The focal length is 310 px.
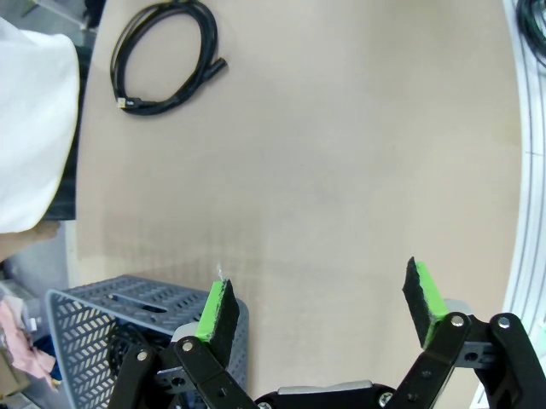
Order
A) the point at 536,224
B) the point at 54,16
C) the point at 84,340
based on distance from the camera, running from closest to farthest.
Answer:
1. the point at 536,224
2. the point at 84,340
3. the point at 54,16

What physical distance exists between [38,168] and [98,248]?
15.7cm

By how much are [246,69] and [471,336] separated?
34.1cm

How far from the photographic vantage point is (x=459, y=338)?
0.246 feet

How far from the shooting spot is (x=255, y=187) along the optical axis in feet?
1.121

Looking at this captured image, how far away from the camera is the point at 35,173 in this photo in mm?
367

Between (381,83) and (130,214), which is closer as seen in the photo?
(381,83)

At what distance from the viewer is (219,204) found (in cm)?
35.3

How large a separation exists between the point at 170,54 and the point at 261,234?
264mm

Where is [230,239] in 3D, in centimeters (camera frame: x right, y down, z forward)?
(-5.0, 3.5, 35.3)

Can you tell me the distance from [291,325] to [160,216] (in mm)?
208

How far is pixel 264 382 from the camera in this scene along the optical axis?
354 millimetres

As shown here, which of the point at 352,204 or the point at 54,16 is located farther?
the point at 54,16

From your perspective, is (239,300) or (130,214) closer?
(239,300)

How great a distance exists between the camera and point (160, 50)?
0.363 meters

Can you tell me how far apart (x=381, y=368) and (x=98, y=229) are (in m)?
0.425

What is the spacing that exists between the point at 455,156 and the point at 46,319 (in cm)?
253.6

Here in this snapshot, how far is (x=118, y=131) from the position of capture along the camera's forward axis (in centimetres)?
38.6

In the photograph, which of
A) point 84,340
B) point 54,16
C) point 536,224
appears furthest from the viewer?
point 54,16

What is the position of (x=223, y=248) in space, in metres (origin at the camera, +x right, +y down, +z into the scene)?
(-0.059, 0.046, 0.356)

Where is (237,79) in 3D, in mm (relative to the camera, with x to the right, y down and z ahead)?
(-43, -151, 339)

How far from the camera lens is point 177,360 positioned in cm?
8.6

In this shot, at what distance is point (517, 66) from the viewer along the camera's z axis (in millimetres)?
256
